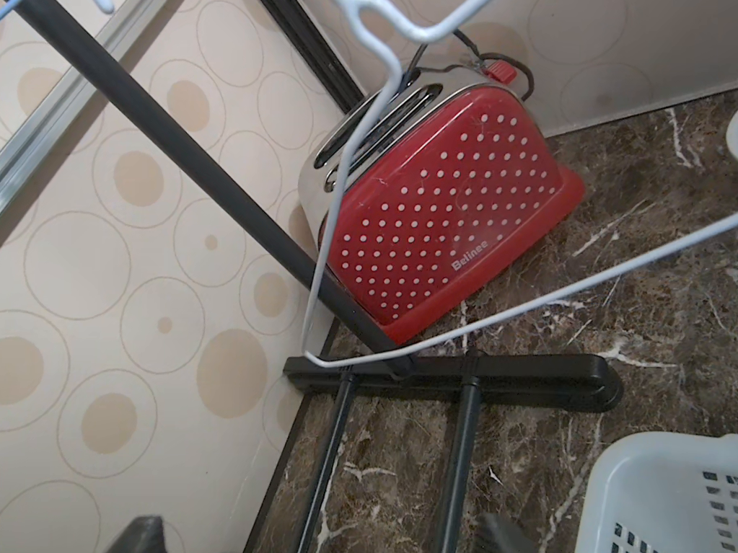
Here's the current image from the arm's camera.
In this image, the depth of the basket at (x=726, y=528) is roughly 0.286 m.
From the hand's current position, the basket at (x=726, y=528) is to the right.
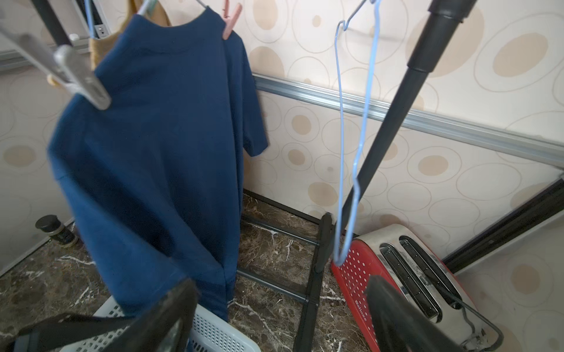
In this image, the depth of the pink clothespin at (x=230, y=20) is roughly 0.338 m.
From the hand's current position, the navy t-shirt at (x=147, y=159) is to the left.
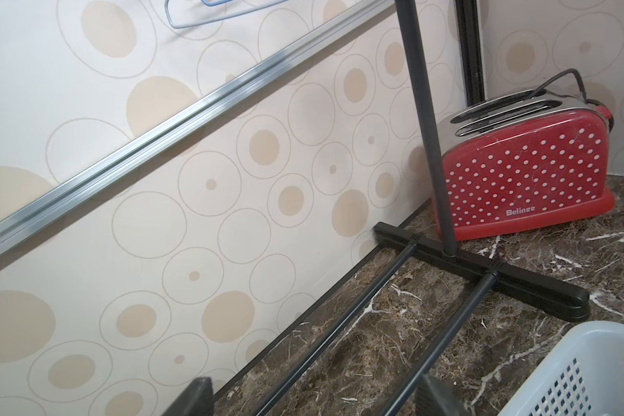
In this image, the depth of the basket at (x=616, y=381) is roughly 0.293 m.
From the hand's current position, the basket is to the right.
